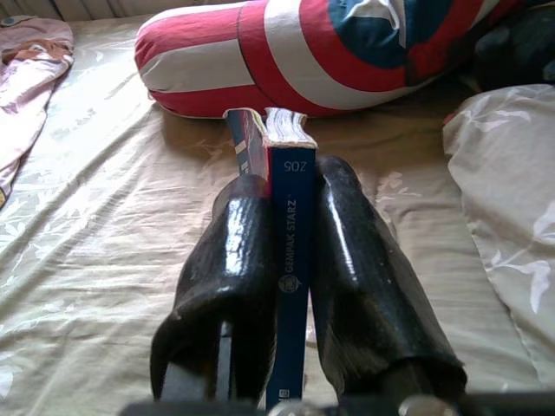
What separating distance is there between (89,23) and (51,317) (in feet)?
3.773

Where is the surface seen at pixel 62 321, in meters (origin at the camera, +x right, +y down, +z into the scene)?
(-0.266, 0.145, 0.435)

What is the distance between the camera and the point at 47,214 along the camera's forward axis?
575 millimetres

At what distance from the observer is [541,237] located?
0.349 meters

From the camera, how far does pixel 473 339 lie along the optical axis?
0.358 m

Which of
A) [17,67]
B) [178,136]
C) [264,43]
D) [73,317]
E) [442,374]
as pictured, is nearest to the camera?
[442,374]

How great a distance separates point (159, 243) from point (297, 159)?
0.472m

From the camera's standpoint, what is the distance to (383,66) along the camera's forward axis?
54.8 cm

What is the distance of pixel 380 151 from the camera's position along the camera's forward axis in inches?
22.90

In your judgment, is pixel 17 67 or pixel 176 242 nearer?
pixel 176 242

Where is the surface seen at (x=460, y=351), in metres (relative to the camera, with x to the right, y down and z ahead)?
(0.190, 0.148, 0.352)

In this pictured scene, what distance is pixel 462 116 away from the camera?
0.508 m

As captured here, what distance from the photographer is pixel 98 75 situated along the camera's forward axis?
916 millimetres

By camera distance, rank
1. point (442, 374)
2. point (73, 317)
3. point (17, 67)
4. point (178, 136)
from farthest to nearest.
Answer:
point (17, 67) > point (178, 136) > point (73, 317) > point (442, 374)

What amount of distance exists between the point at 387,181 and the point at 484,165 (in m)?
0.136

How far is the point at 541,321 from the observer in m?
0.321

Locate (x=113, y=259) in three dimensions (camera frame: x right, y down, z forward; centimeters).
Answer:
(-23.2, 7.6, 49.7)

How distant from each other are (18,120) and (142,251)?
483 mm

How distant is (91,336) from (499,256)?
0.488 m

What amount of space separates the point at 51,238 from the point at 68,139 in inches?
11.17

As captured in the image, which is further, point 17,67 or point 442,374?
point 17,67

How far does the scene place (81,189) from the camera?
61.1cm

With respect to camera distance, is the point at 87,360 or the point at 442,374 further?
the point at 87,360
